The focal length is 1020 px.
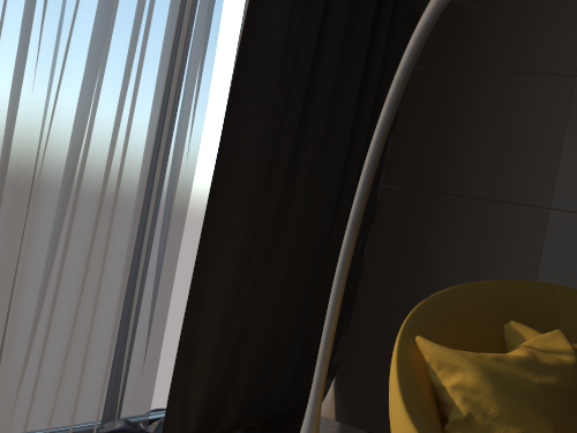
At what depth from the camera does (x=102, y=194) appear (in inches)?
155

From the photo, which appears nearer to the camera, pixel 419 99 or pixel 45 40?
pixel 45 40

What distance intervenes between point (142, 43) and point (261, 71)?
0.50 m

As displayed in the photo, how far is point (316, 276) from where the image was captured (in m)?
5.16

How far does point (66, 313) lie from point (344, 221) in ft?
6.20

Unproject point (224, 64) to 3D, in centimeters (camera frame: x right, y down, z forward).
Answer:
(-30, -72, 486)

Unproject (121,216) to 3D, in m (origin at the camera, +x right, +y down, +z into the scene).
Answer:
(-0.68, 0.00, 4.17)

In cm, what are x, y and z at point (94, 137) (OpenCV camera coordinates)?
(-74, -30, 394)

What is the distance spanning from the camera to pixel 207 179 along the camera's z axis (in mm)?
4884

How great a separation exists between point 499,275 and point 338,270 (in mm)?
1901

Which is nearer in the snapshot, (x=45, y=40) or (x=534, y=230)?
(x=45, y=40)

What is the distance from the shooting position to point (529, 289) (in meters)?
3.81

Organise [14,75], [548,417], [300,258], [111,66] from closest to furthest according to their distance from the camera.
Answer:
[548,417], [14,75], [111,66], [300,258]

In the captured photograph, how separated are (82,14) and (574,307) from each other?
2.13 meters

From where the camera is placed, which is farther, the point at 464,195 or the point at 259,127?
the point at 464,195

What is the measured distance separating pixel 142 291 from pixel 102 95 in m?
0.91

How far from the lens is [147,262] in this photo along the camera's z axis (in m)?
4.39

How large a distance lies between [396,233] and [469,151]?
2.05 feet

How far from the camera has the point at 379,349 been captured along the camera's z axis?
572 centimetres

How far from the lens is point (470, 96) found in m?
5.59

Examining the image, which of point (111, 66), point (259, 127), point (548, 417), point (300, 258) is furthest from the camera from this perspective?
point (300, 258)

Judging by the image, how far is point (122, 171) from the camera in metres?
4.08

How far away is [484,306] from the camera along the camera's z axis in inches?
145
